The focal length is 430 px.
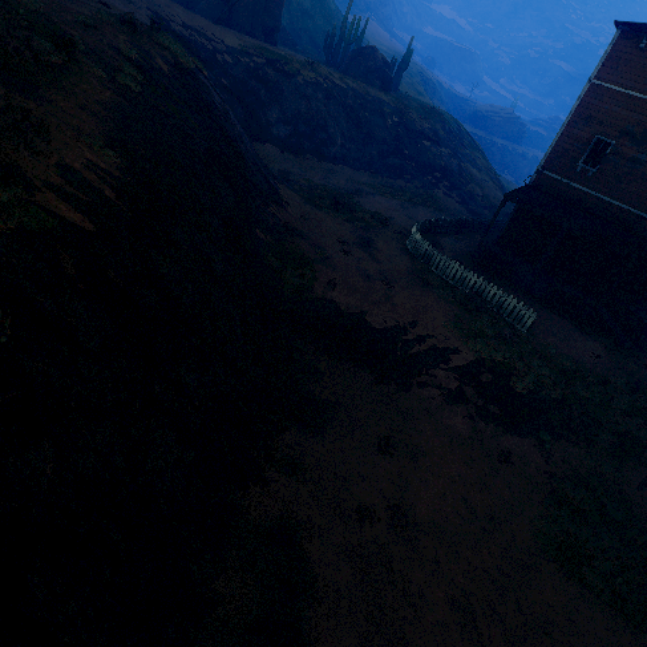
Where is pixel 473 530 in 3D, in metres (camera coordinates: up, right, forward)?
(-5.36, 3.87, 10.74)

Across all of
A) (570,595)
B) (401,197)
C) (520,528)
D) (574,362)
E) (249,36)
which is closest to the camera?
(570,595)

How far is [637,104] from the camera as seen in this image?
18.6 meters

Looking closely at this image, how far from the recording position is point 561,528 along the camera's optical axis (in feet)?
38.2

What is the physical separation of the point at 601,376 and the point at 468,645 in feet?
41.7

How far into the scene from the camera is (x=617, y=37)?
18675mm

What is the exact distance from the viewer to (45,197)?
22.7 feet

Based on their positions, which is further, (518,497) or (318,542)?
(518,497)

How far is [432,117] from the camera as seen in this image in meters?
41.1

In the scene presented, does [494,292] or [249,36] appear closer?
[494,292]

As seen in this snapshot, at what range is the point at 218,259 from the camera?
37.8 ft

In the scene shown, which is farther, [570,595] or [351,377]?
[351,377]

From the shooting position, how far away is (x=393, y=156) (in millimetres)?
35904

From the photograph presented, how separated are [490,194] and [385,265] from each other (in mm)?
26274

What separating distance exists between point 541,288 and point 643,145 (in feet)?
23.4

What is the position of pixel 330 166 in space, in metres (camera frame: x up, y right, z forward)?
(11.32, 0.52, 31.38)

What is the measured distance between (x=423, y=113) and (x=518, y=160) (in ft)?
154

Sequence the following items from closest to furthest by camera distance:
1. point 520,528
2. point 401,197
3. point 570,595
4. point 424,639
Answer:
point 424,639
point 570,595
point 520,528
point 401,197

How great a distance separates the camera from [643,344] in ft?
66.6

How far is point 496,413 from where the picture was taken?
47.7 ft

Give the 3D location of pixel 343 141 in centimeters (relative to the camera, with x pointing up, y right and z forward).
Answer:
(1402, 158, 3353)

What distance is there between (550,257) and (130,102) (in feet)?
64.8

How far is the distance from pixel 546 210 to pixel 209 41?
80.8 feet
